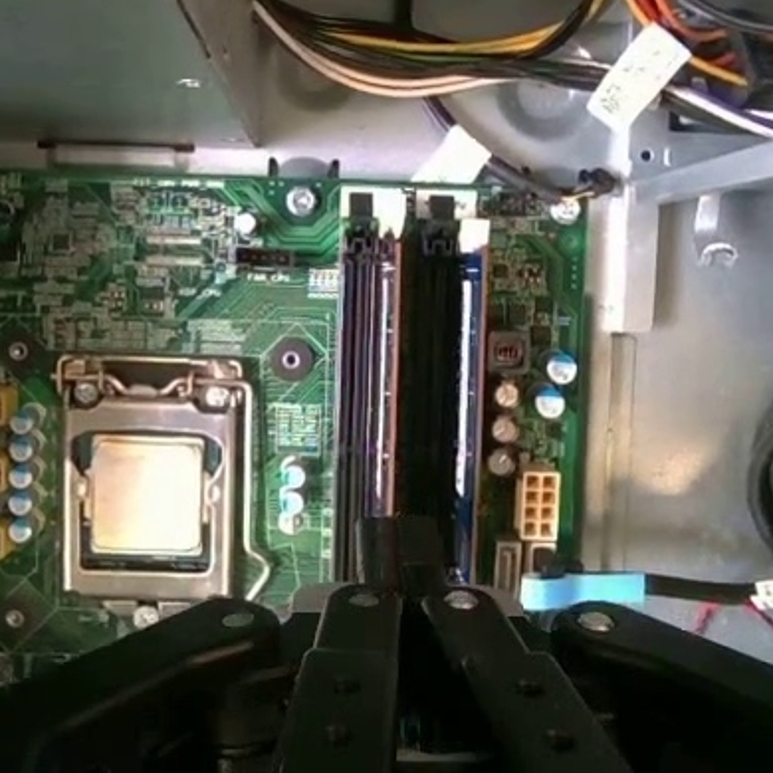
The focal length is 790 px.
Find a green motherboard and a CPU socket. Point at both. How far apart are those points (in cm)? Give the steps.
Green motherboard: at (48, 395), depth ≈ 21.3 cm
CPU socket: at (159, 427), depth ≈ 21.1 cm
Difference in the image plane ≈ 3.2 cm
Depth difference = 21.3 - 21.1 = 0.2 cm
Distance = √(difference in the image plane² + depth difference²) = √(3.2² + 0.2²) = 3.2 cm
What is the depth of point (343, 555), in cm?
21.1
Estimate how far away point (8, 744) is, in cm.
7.7
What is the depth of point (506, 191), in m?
0.21
